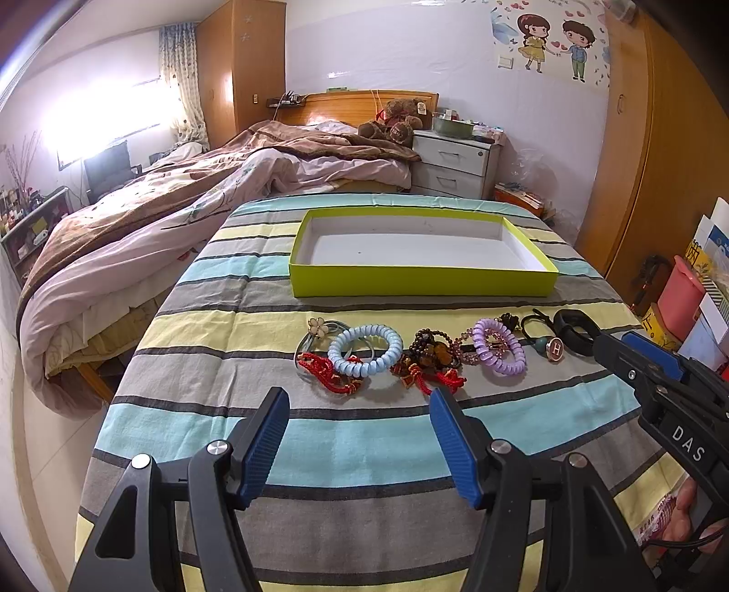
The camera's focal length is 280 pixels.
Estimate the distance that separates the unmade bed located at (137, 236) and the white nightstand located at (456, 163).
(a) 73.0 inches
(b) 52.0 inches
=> b
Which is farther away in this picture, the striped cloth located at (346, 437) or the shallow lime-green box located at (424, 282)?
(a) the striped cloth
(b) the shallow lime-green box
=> b
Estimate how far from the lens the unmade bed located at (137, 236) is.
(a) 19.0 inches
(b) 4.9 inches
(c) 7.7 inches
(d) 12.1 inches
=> a
